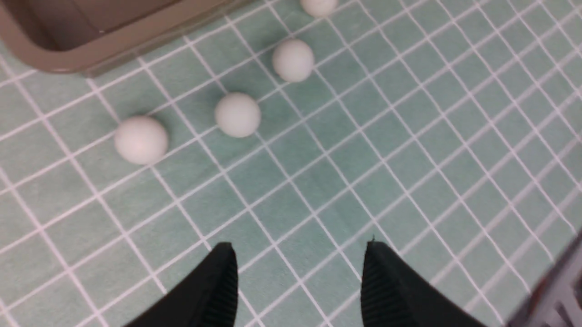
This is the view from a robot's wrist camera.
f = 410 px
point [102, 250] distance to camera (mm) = 327
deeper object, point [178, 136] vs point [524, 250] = point [524, 250]
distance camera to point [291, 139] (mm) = 397
